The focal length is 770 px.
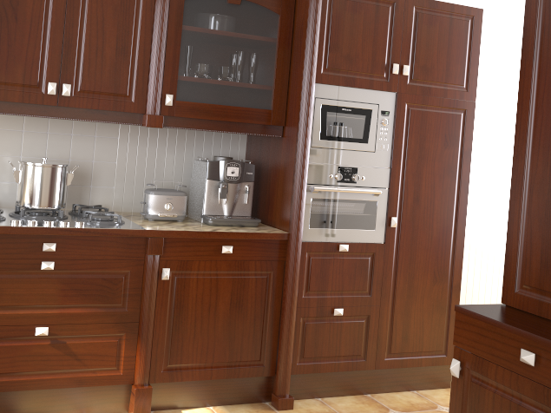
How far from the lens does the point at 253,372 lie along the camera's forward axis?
12.1 feet

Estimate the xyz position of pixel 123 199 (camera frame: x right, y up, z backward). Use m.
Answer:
(-0.77, 0.03, -3.89)

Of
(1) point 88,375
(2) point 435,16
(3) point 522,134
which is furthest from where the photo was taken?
(2) point 435,16

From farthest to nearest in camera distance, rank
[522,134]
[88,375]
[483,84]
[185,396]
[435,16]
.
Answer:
[483,84] → [435,16] → [185,396] → [88,375] → [522,134]

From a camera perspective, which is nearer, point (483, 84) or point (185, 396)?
point (185, 396)

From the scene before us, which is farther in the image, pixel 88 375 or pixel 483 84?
pixel 483 84

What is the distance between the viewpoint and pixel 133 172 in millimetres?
3892

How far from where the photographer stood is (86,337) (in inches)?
130

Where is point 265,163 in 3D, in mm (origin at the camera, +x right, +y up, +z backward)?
(-49, 220, -3916)

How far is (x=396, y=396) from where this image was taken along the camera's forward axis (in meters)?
4.02

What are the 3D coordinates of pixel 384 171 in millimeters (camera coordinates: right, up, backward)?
(549, 178, -3873)

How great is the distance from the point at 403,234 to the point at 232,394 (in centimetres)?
116

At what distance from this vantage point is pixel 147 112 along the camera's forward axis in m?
3.40

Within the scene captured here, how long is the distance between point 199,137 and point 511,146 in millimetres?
2134

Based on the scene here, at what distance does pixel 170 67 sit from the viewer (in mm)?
3433

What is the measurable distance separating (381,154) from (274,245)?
28.7 inches

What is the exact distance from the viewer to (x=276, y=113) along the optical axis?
3693mm

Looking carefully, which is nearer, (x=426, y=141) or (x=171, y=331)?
(x=171, y=331)

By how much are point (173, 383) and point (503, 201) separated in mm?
2538

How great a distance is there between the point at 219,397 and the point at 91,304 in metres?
0.78

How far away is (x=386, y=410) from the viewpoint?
3793mm

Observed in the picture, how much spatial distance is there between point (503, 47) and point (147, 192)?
8.44 feet

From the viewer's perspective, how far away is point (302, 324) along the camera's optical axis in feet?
12.4
